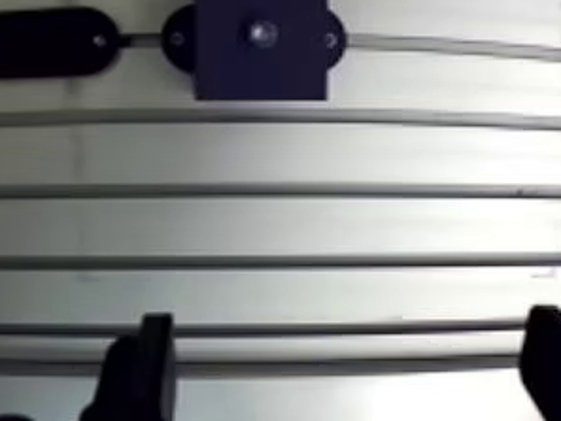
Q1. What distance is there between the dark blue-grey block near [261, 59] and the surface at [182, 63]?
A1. 7.5 centimetres or so.

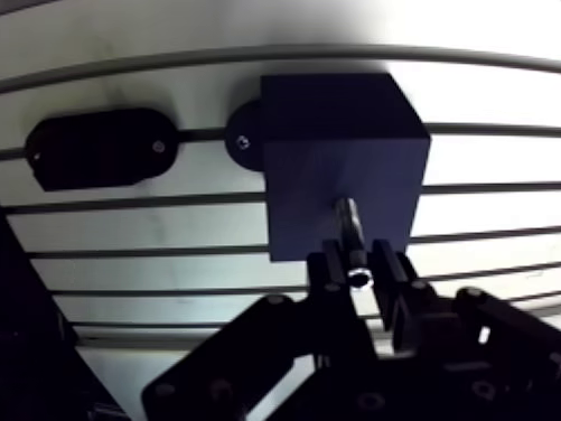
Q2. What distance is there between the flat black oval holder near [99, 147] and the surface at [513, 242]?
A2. 32.8 centimetres or so.

